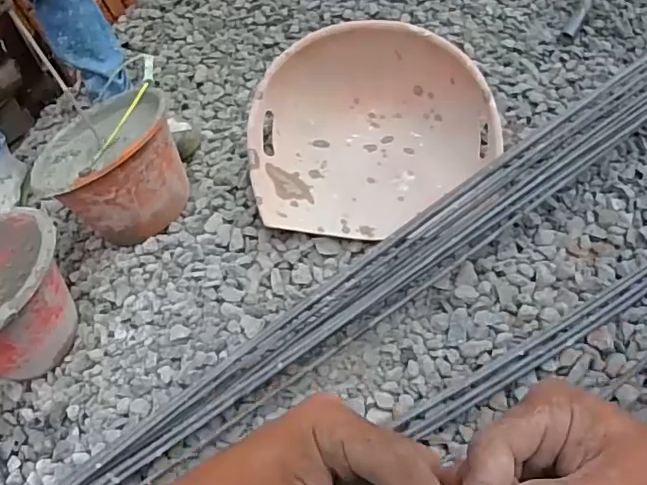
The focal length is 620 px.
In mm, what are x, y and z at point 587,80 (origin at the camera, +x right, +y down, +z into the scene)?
(519, -340, 1113)

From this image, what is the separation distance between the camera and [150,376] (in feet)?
2.83

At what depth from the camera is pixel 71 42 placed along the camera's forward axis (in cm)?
108.6

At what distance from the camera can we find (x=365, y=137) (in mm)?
1101

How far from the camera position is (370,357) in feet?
2.74

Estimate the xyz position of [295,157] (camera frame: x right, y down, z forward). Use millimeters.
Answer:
(-47, -149, 1073)

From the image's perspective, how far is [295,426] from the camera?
220 millimetres

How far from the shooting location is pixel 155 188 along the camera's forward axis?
1.00 meters

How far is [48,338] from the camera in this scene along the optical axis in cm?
89.9

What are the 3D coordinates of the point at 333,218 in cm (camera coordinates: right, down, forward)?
(1.6, -3.9, 99.8)

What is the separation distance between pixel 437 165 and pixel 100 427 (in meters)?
0.69

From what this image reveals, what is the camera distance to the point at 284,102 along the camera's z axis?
3.547ft

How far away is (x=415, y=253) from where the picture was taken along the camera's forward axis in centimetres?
88.8
